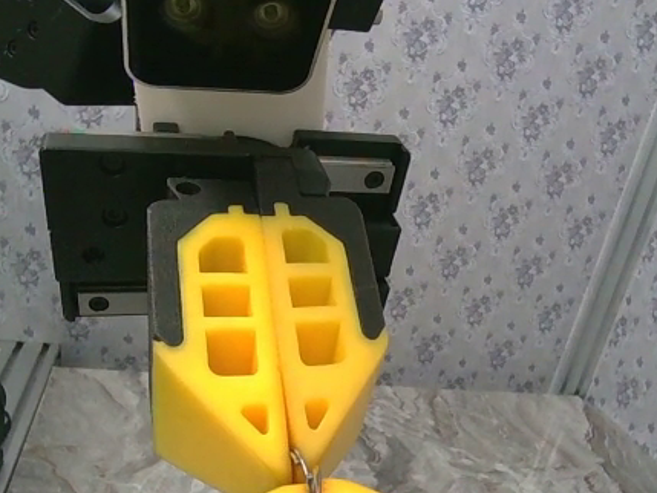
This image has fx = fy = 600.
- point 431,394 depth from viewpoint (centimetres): 77
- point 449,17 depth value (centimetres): 70
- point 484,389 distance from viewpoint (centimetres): 89
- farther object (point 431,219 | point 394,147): point 431,219
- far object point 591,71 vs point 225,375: point 591,71
